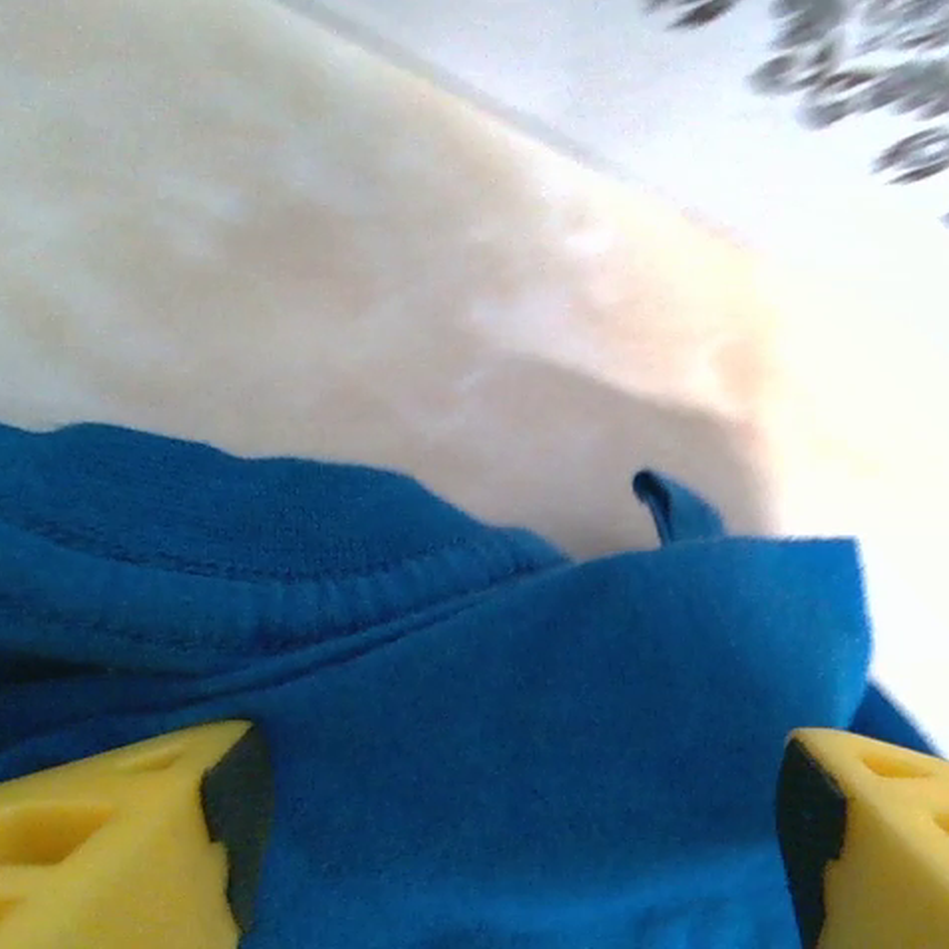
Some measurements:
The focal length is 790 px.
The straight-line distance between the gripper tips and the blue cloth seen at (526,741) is 1.5 cm.
